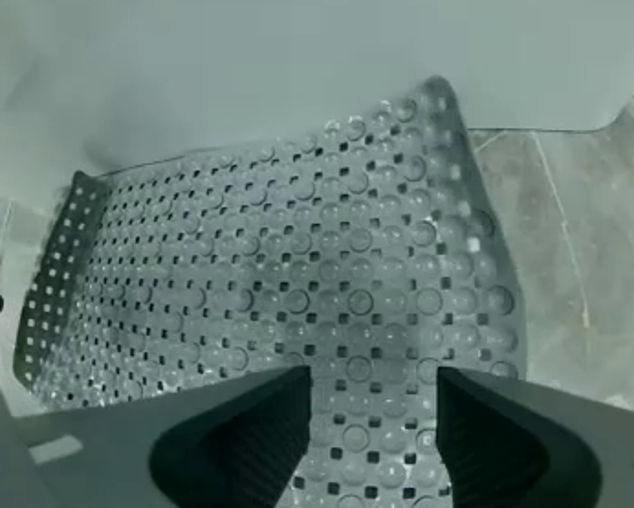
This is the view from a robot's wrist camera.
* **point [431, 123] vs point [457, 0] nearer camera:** point [457, 0]
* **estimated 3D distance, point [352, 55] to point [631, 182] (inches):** 11.5
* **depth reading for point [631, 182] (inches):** 6.2
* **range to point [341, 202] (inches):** 8.0
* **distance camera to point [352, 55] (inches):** 7.2
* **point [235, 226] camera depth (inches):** 10.2
